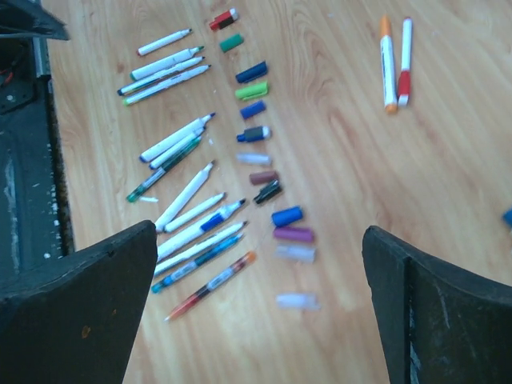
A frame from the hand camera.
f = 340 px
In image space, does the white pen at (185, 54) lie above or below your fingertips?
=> above
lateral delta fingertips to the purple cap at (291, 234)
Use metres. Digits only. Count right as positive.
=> 0.025
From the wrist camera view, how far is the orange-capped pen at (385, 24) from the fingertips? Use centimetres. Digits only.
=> 35.8
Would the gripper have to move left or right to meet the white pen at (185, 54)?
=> left
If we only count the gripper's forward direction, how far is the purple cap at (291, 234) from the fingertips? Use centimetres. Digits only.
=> 11.3
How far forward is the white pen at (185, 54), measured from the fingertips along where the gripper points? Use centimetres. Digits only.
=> 35.3
